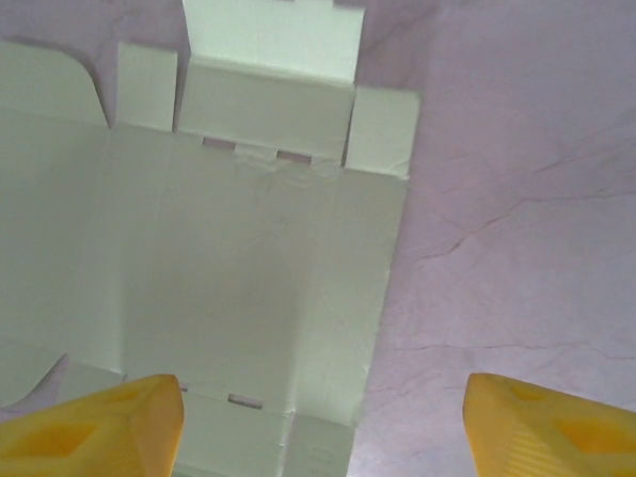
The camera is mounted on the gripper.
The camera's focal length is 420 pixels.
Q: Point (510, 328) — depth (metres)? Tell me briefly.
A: I'd estimate 0.232 metres.
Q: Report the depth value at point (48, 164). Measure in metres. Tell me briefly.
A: It's roughly 0.254 metres from the lens.
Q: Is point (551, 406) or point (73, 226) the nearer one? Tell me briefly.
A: Point (551, 406), it seems.
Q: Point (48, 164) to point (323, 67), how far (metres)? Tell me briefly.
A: Roughly 0.177 metres.
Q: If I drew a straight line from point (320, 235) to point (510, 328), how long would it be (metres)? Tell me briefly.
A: That's roughly 0.118 metres.
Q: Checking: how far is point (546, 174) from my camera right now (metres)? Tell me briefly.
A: Point (546, 174) sits about 0.232 metres away.
